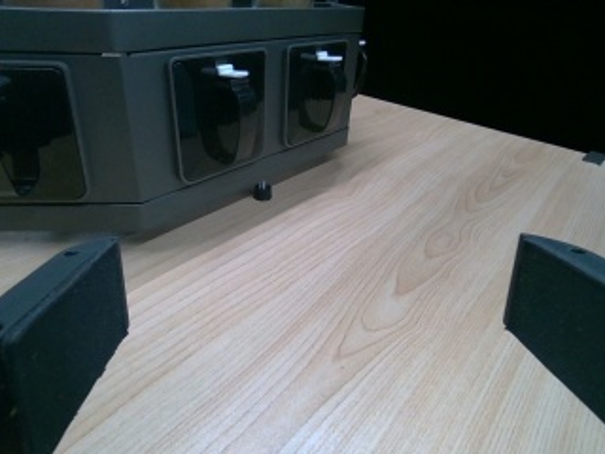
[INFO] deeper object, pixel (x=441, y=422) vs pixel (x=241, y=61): pixel (x=241, y=61)
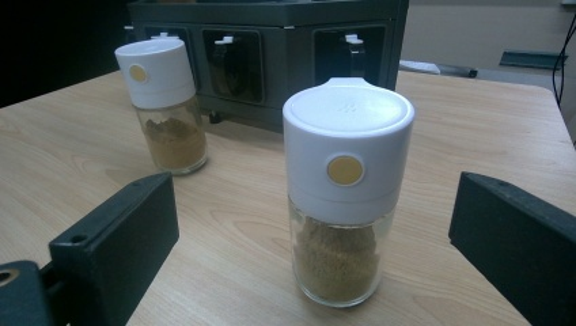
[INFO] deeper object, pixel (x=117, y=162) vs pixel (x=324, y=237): pixel (x=117, y=162)
